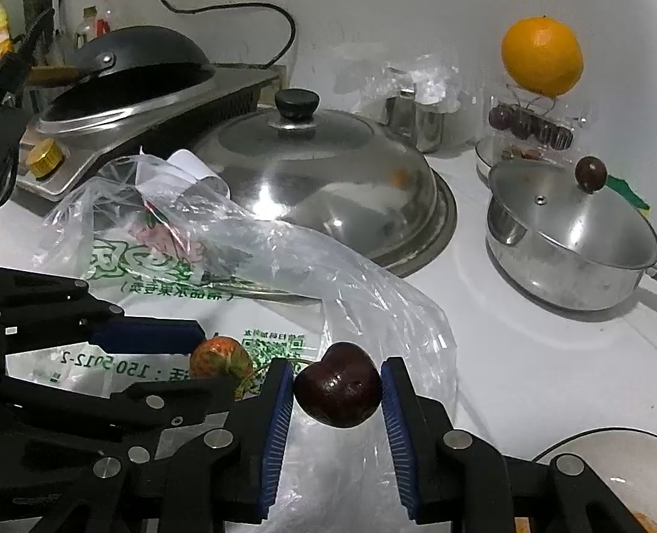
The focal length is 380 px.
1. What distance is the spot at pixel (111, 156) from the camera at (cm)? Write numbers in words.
Thirty centimetres.
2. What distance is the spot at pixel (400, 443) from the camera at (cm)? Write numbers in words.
Eight centimetres.
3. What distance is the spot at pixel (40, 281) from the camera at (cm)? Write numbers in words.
Fifteen centimetres.
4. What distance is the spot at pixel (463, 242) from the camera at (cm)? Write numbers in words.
Thirty-three centimetres.
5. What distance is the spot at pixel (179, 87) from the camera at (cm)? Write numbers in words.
Forty-two centimetres.
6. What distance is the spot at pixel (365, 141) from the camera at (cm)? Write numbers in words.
Thirty-three centimetres.
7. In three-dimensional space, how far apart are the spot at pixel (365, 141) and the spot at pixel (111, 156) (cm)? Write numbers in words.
Twenty-four centimetres.
